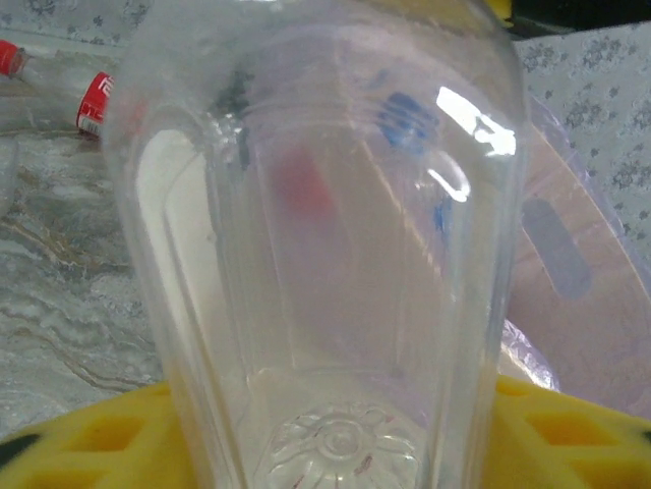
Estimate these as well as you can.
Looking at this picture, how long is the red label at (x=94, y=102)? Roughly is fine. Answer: 6 cm
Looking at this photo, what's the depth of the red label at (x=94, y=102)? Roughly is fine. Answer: 38 cm
